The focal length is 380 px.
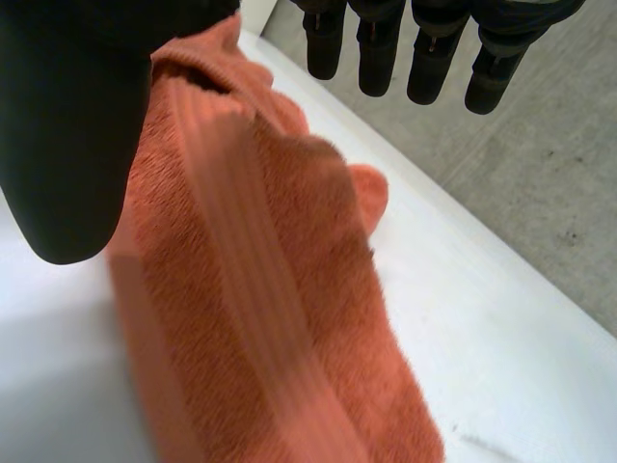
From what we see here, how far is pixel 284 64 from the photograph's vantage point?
0.79 meters

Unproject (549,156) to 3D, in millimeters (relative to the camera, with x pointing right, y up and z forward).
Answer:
(392, 115, 603)

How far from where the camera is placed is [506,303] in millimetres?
398

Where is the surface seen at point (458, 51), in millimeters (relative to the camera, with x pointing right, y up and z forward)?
(271, 313, 667)

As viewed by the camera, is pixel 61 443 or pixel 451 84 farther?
pixel 451 84

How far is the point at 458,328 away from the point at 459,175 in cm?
46.0

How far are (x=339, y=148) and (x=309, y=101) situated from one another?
0.17 metres

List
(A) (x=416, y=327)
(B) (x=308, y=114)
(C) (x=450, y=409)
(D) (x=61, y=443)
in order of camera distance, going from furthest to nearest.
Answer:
(B) (x=308, y=114) → (A) (x=416, y=327) → (C) (x=450, y=409) → (D) (x=61, y=443)

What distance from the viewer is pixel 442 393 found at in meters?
0.22

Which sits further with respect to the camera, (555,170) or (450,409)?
(555,170)

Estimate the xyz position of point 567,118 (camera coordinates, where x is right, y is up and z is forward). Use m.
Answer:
(0.408, 0.171, 0.585)

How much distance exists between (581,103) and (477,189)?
194 millimetres

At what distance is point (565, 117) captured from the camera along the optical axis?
1.924 feet

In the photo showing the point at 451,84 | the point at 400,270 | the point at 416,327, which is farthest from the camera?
the point at 451,84

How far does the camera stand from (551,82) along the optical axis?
1.944ft

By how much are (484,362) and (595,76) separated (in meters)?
0.53

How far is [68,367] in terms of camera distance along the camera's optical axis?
0.477ft

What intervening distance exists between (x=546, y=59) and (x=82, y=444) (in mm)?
736

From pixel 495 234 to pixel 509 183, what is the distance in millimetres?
90

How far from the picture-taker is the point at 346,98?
80.6 centimetres

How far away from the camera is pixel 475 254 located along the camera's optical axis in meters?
0.48

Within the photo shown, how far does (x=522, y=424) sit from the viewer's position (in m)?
0.24

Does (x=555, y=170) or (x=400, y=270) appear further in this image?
(x=555, y=170)
